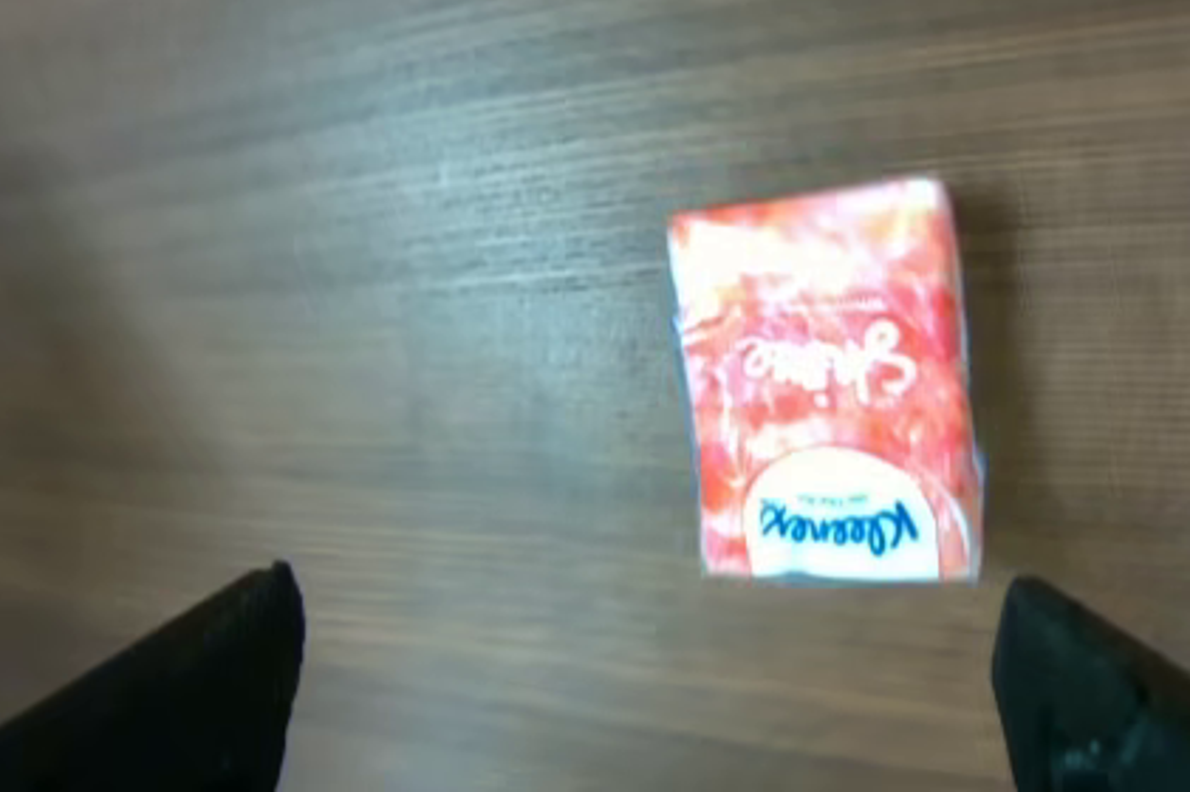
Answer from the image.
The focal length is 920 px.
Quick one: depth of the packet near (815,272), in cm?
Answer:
17.2
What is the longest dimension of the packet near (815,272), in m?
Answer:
0.073
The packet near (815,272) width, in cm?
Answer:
5.2
